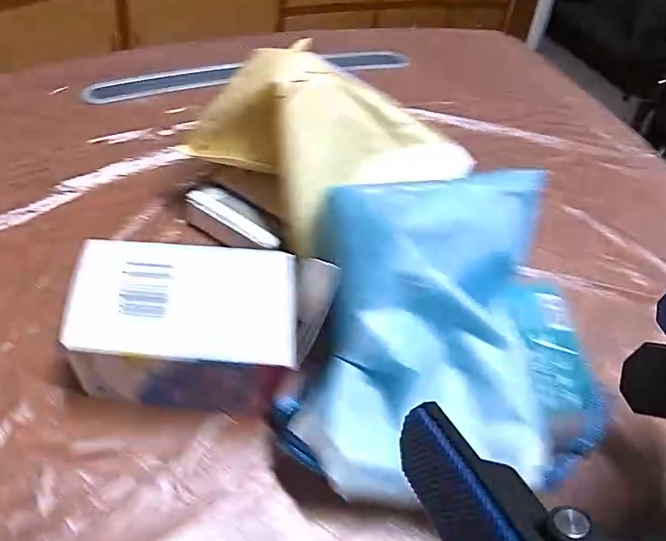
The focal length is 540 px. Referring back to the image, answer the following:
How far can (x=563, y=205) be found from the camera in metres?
0.34

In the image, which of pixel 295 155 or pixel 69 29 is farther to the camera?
pixel 69 29

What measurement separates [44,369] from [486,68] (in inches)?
17.46

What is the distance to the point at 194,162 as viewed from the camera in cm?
28.8

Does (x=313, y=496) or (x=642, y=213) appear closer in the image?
(x=313, y=496)

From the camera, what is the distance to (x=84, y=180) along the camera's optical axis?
261mm

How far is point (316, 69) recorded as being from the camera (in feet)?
0.74

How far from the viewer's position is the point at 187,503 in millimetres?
166

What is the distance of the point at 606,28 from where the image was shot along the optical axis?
9.152ft

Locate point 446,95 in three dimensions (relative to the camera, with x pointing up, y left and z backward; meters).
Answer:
(0.135, -0.095, -0.403)

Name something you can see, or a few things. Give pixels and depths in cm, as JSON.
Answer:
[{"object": "yellow padded envelope", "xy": [318, 126], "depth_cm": 22.5}, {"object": "white barcoded box", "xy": [180, 310], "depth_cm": 16.5}]

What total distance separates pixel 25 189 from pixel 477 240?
225 millimetres

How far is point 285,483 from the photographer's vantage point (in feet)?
0.59

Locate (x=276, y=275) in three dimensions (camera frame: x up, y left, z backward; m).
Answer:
(-0.002, 0.019, -0.179)

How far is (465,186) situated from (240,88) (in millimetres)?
109

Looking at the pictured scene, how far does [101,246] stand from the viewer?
17.2 centimetres

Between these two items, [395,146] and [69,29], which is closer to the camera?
[395,146]

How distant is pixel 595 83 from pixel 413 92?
2898mm
